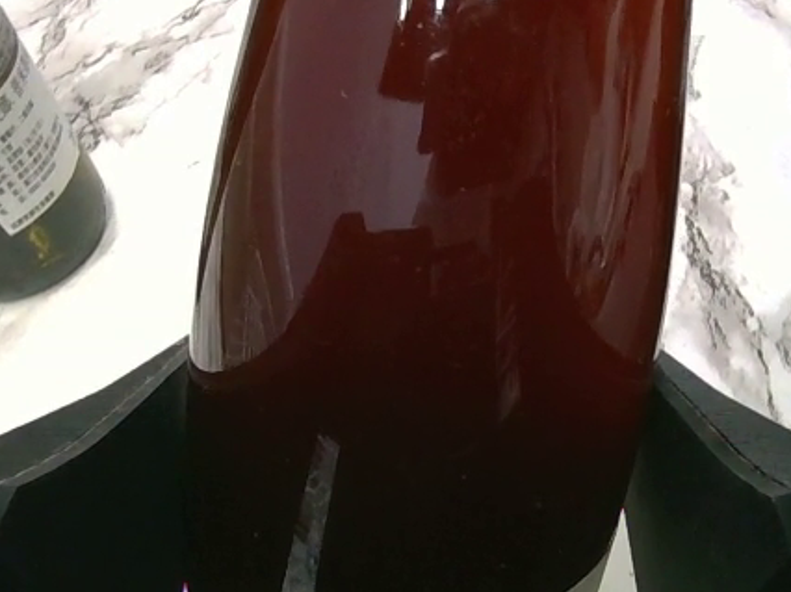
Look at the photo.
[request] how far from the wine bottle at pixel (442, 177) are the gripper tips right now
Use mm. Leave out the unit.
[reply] 72
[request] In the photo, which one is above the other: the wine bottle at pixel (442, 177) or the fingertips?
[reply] the wine bottle at pixel (442, 177)
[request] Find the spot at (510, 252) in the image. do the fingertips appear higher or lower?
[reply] lower
